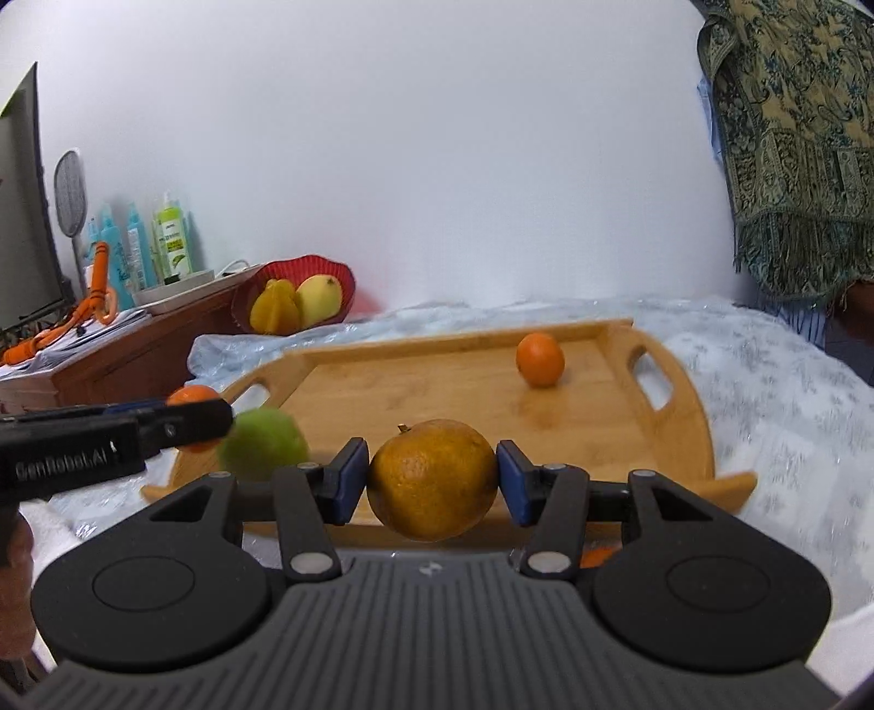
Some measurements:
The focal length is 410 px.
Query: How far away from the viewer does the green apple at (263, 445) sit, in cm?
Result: About 21.1 cm.
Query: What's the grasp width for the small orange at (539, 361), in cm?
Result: About 3.8 cm.
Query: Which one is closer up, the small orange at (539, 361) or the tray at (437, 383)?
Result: The small orange.
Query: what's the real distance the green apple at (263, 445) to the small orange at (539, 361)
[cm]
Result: About 19.9 cm.
